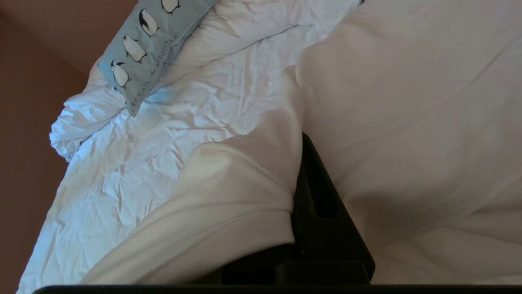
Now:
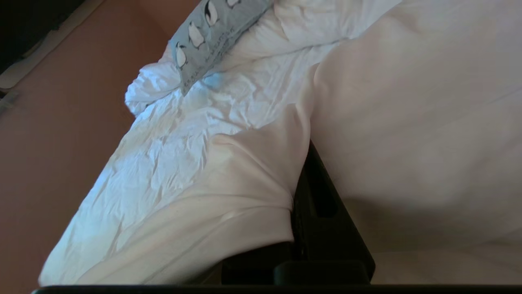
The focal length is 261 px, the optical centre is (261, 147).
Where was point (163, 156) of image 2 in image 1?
[127, 186]
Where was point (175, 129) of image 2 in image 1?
[131, 155]
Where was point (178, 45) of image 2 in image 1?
[115, 63]
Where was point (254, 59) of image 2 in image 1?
[203, 65]
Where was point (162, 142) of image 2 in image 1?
[120, 172]
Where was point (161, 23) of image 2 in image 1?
[68, 56]
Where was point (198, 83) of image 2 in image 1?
[144, 102]
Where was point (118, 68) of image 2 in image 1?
[24, 114]
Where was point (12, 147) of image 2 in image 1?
out of view
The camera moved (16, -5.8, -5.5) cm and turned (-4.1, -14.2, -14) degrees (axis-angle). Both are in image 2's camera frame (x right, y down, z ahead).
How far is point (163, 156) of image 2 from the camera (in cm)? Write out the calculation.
In image 1: (127, 186)
Lens distortion: small
Without the rotation = (127, 186) rotated by (4.1, 14.2, 14) degrees = (198, 142)
Disparity in x = 198 - 163 = 35 px
Pixels from centre = 198 - 261 = -63 px
Depth = (focal length × move right - pixels from centre × move ahead) / disparity = (261 × 16 - (-63) × (-5.5)) / 35 = (4176 - 346.5) / 35 = 3829.5 / 35 = 109.4 cm
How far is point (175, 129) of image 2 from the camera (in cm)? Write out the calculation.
In image 1: (131, 155)
Lens distortion: small
Without the rotation = (131, 155) rotated by (4.1, 14.2, 14) degrees = (207, 115)
Disparity in x = 207 - 175 = 32 px
Pixels from centre = 207 - 261 = -54 px
Depth = (focal length × move right - pixels from centre × move ahead) / disparity = (261 × 16 - (-54) × (-5.5)) / 32 = (4176 - 297) / 32 = 3879 / 32 = 121.2 cm
